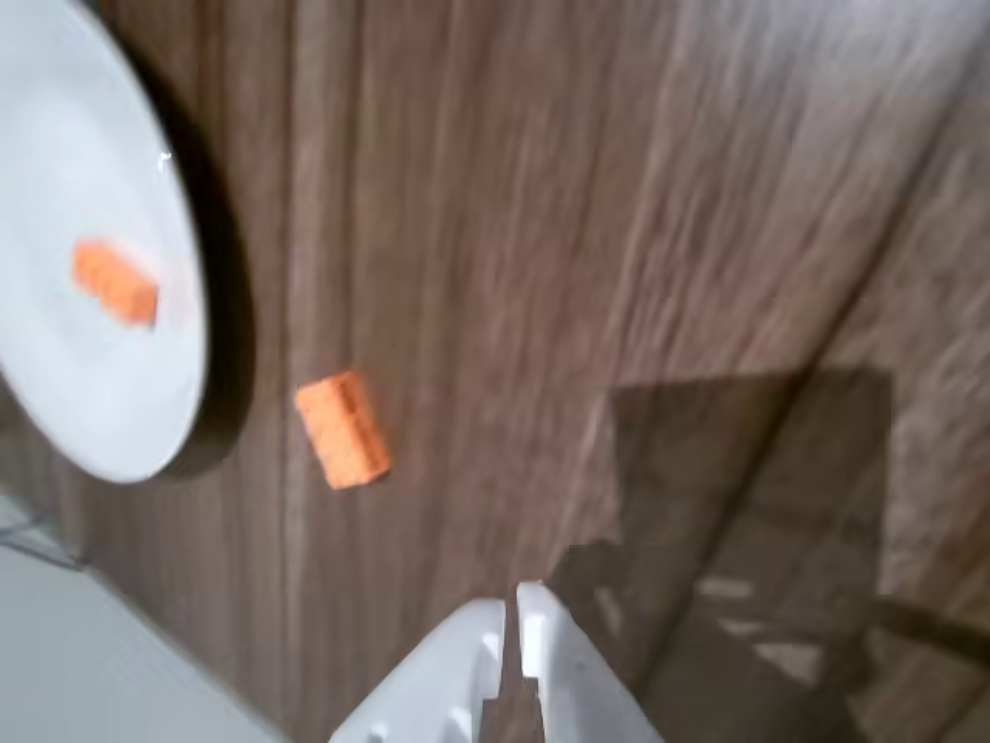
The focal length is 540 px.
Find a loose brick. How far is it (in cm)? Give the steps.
Location: (341, 431)
Edge pixels: (324, 378), (363, 484)
Size in the image = √((363 - 324)² + (484 - 378)²) = 113 px
Physical size ≈ 3.5 cm
Distance = focal length × physical size / size in the image = 540 × 3.5 / 113 = 16.7 cm
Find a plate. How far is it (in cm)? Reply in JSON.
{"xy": [87, 393], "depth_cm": 25.6}
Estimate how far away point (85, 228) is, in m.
0.227
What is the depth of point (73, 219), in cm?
23.0
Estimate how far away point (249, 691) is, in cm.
28.6
